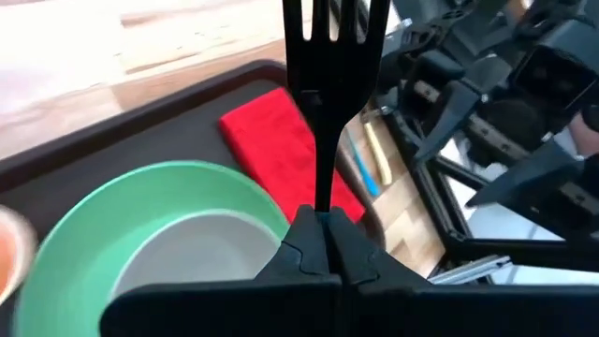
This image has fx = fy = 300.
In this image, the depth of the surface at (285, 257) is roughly 2.7 inches.
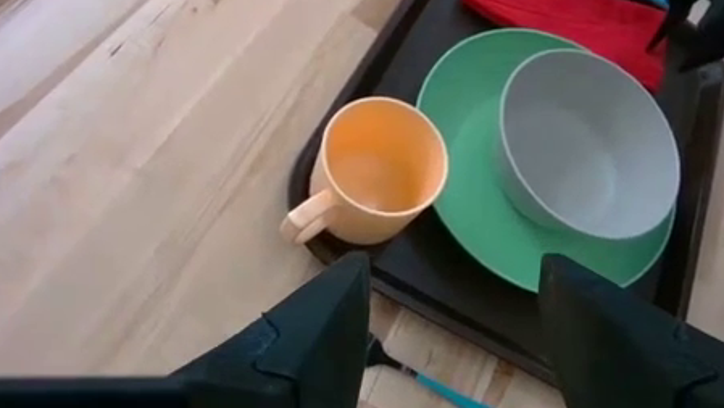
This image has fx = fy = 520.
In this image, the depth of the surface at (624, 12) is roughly 21.9 inches.
